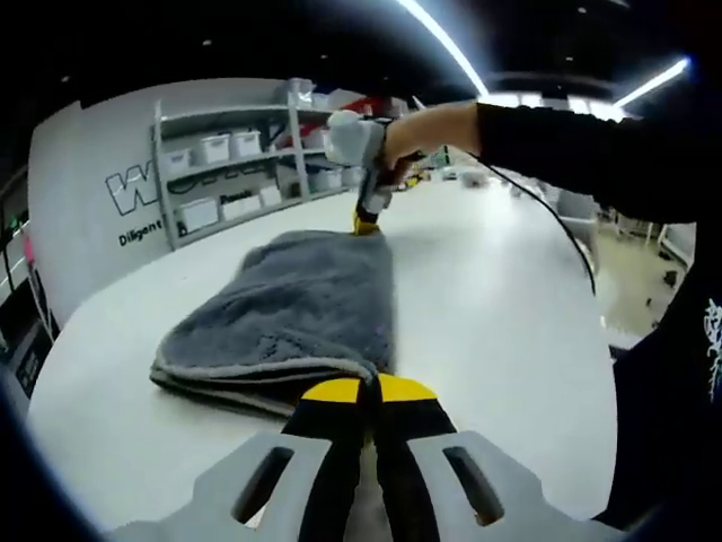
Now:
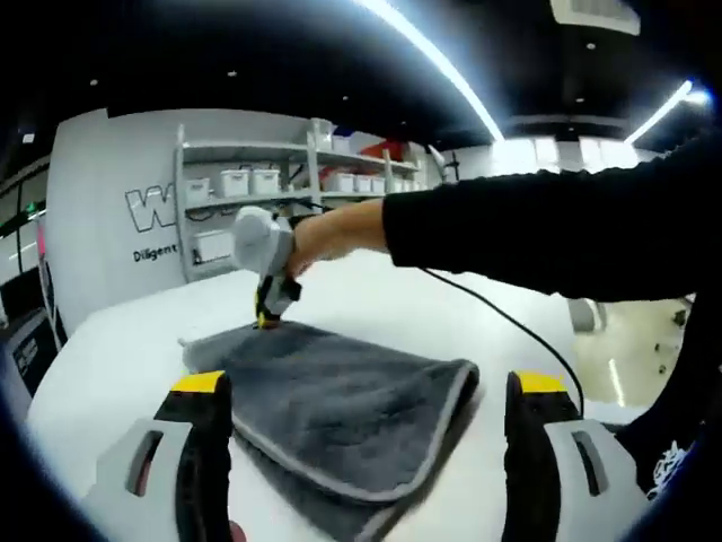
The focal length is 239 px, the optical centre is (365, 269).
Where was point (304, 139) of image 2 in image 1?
[283, 99]
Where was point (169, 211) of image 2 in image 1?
[151, 188]
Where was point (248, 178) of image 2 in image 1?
[229, 143]
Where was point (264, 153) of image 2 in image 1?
[243, 116]
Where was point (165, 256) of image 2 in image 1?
[150, 234]
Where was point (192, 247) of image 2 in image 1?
[177, 220]
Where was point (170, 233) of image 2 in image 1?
[154, 209]
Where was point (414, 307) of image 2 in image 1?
[412, 234]
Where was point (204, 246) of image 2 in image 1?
[189, 217]
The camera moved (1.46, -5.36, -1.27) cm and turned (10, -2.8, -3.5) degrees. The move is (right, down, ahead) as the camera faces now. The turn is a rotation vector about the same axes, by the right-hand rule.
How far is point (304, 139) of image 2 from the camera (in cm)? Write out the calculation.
Same point in image 1: (283, 99)
Lens distortion: too large to triangulate
Estimated depth ≈ 279.0 cm
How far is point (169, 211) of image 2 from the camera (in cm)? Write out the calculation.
Same point in image 1: (151, 188)
Lens distortion: too large to triangulate
Estimated depth ≈ 196.9 cm
